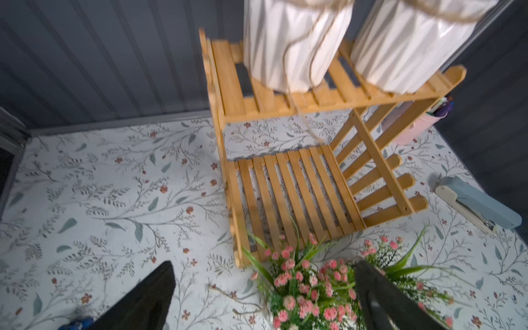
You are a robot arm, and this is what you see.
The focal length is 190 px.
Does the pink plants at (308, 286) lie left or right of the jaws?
right
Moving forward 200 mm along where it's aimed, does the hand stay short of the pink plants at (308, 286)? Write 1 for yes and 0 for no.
0
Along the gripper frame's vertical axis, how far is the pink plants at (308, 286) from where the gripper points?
down by 144 mm
